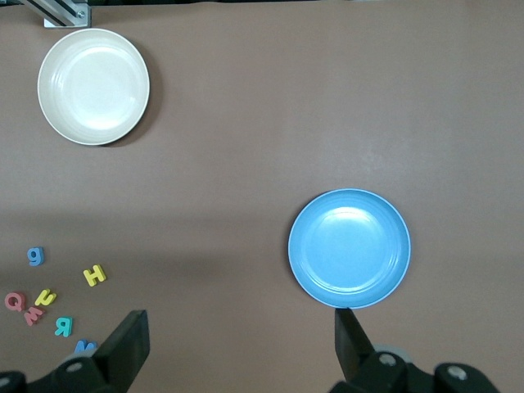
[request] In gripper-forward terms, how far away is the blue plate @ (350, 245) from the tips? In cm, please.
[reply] 36.1 cm.
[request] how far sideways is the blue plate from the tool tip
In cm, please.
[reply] 15.9 cm to the right.
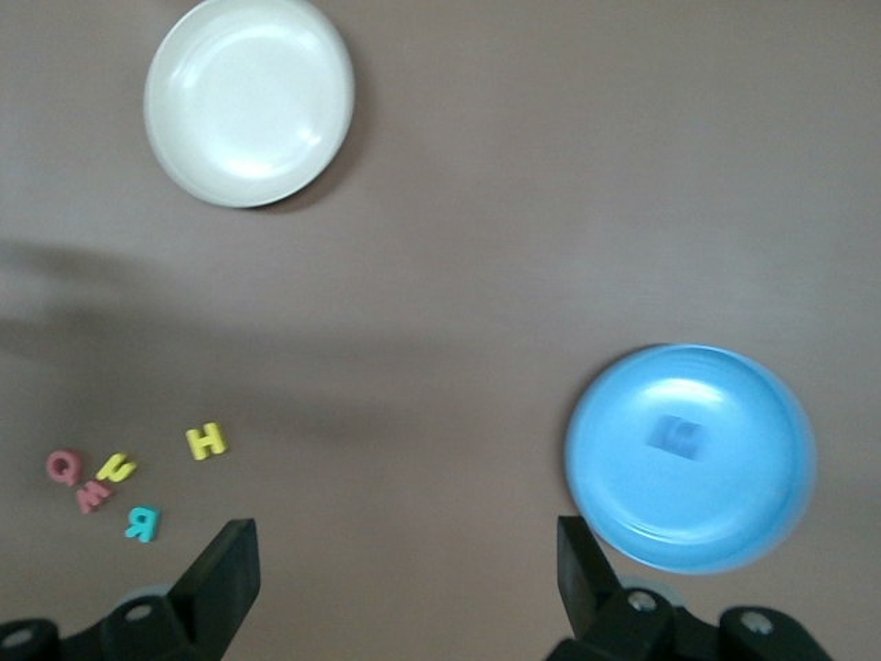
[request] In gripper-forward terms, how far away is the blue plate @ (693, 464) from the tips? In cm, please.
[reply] 29.5 cm.
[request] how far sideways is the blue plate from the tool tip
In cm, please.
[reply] 23.5 cm to the right.
